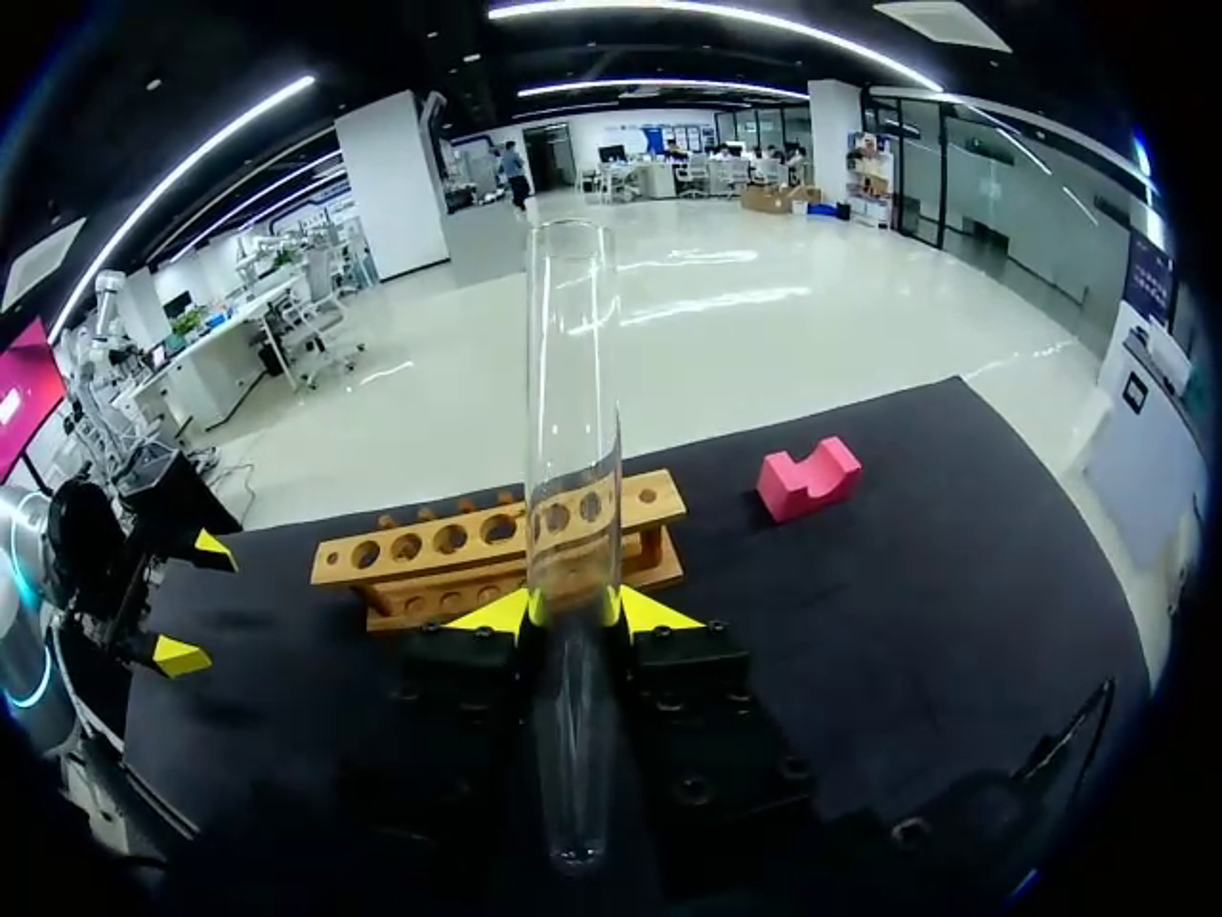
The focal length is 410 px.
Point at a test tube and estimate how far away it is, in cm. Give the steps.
Location: (569, 277)
Opposite edges: (527, 547), (619, 547)
Size in pixels = 619 - 527 = 92 px
Real size: about 2.3 cm
Depth = focal length * real size / size in pixels = 410 * 2.3 / 92 = 10.2 cm
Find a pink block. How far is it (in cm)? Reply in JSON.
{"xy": [795, 488], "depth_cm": 27.1}
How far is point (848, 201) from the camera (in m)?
4.355
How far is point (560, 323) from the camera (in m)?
0.106
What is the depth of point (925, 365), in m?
1.759
